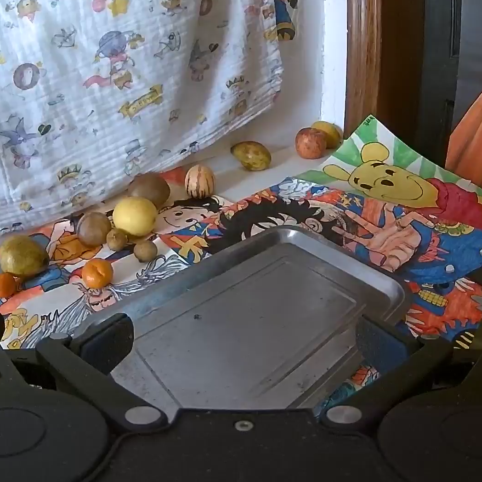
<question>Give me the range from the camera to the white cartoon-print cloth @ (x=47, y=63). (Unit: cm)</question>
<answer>Around 34.5 centimetres</answer>
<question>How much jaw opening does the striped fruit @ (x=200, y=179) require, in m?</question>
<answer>Around 0.047 metres</answer>
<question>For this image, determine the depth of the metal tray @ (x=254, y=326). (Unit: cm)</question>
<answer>Around 32.6 centimetres</answer>
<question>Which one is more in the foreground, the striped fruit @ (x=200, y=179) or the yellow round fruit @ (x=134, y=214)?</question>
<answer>The yellow round fruit</answer>
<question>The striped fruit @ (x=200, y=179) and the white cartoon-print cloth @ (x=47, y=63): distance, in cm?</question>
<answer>Around 29.0 centimetres</answer>
